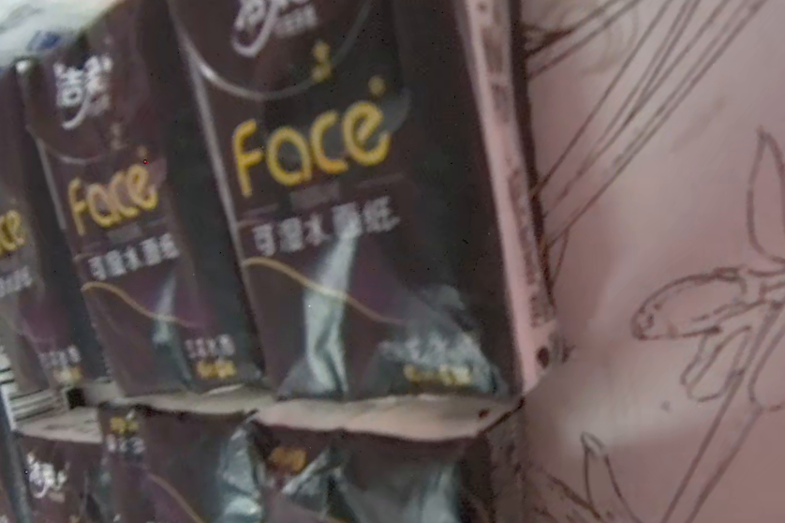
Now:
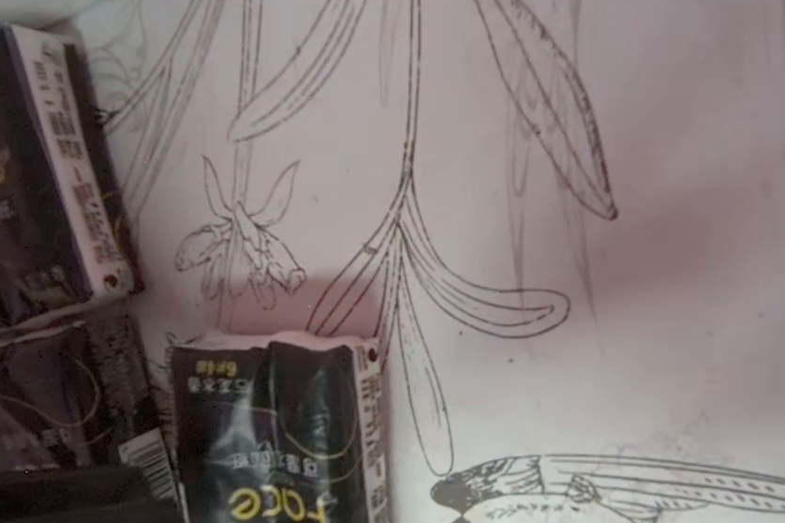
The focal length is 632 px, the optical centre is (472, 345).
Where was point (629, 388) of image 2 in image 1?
out of view
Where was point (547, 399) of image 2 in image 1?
out of view
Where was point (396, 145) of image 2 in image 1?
out of view
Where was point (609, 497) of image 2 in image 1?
out of view
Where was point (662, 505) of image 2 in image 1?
out of view
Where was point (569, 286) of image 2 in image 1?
out of view
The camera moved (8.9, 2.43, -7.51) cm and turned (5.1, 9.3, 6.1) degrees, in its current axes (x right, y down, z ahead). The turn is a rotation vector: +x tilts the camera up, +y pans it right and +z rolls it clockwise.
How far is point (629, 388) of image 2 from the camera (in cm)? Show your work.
Same point in image 1: out of view, so can't triangulate
Depth ≈ 13.5 cm
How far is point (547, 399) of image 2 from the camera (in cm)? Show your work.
Same point in image 1: out of view, so can't triangulate
Depth ≈ 14.2 cm
